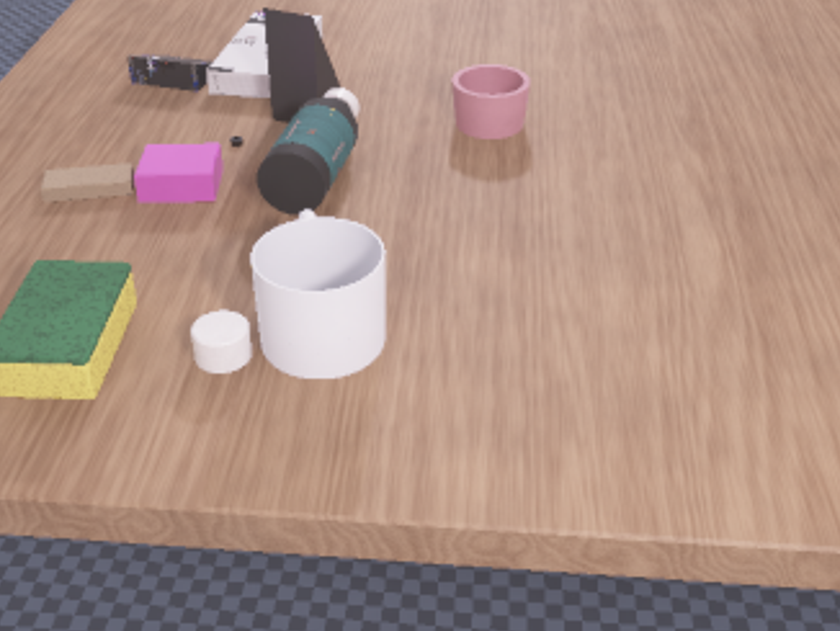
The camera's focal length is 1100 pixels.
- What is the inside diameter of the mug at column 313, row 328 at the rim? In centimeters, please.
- Around 7.3 cm.
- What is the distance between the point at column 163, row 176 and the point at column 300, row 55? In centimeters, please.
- Around 15.3 cm.
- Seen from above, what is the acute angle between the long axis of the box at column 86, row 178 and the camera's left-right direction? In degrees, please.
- Around 10 deg.
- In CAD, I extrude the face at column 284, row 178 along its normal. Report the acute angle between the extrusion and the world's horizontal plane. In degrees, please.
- Around 0 deg.
